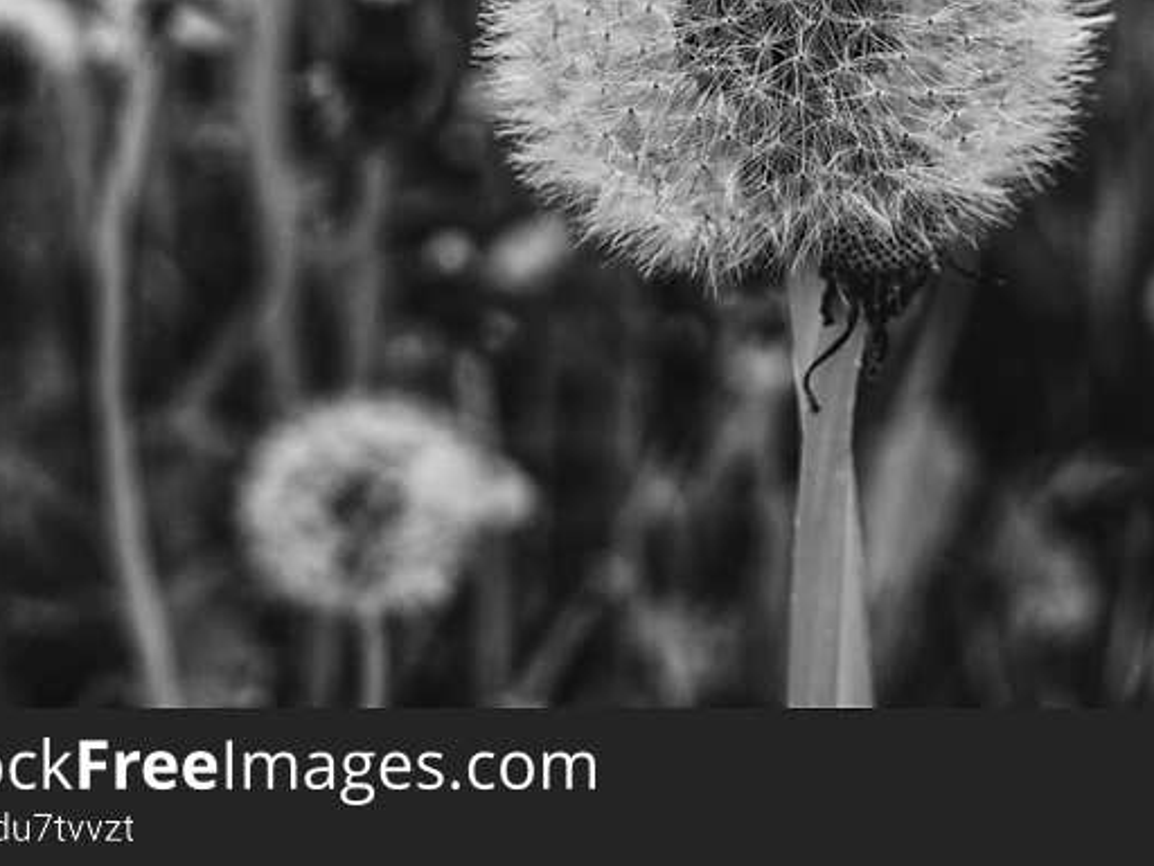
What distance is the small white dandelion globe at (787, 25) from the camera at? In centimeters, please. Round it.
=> 28 cm
